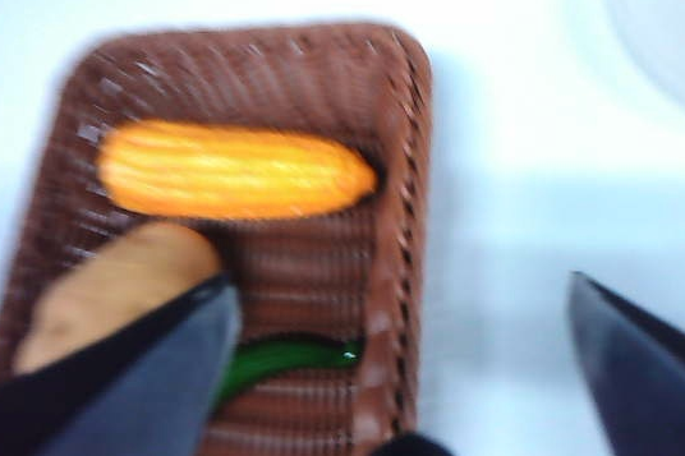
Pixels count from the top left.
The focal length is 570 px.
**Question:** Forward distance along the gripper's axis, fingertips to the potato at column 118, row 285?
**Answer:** About 4.0 inches, forward only.

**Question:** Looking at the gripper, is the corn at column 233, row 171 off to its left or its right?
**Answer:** I'd say left.

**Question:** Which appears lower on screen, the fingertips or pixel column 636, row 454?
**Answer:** In the picture, pixel column 636, row 454 appears lower than the fingertips.

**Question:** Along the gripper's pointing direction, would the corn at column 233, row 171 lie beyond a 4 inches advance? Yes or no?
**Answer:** yes

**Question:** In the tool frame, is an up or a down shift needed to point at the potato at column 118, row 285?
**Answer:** The gripper should go down.

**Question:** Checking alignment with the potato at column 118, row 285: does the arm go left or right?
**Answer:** Left, judging by the image.

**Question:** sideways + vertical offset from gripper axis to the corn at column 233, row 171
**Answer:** You'd move 3.2 inches left and 0.9 inches down.

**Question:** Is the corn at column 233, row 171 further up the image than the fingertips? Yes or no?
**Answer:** Yes.

